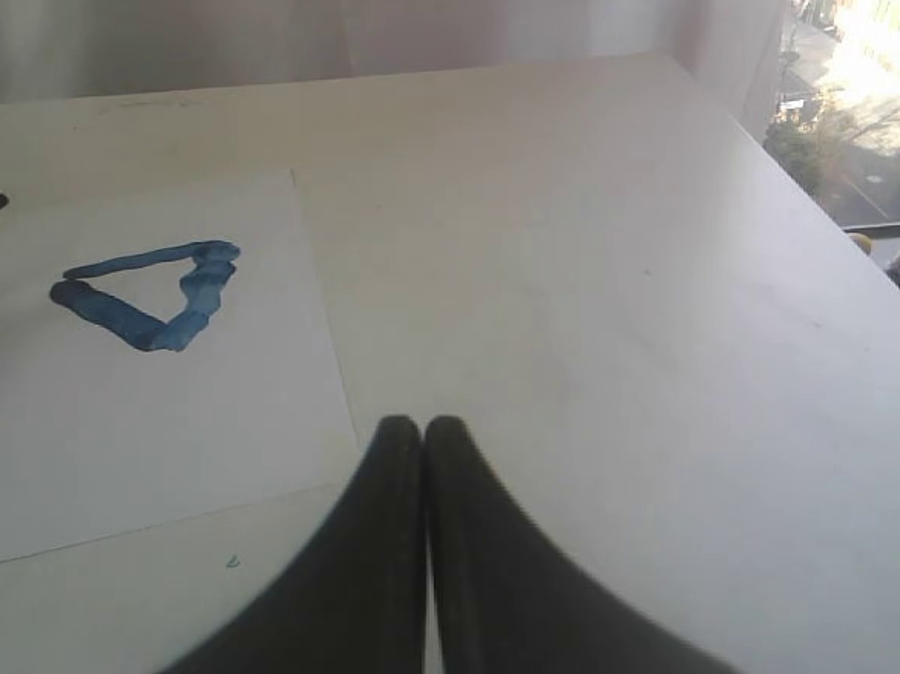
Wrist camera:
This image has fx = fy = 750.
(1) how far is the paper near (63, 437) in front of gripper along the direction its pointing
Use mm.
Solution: about 206 mm
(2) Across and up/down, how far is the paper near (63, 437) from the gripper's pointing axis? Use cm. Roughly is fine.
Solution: left by 16 cm; down by 12 cm
